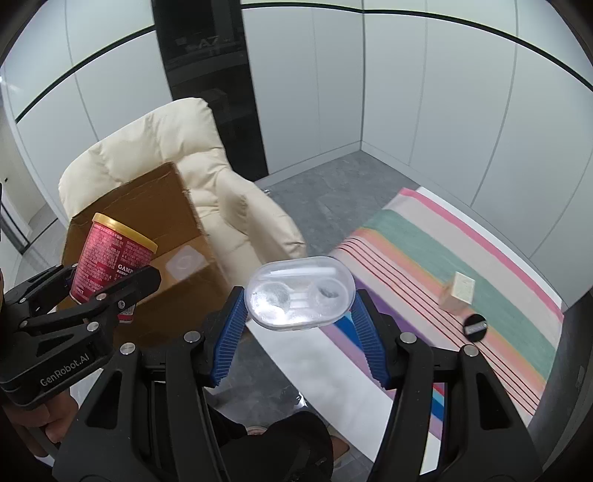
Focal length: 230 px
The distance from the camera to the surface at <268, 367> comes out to 68.7 cm.
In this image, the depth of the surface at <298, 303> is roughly 11.2 cm.
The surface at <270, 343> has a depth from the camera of 32.5 cm.
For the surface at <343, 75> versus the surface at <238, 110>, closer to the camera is the surface at <238, 110>.
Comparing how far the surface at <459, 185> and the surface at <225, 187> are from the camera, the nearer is the surface at <225, 187>.
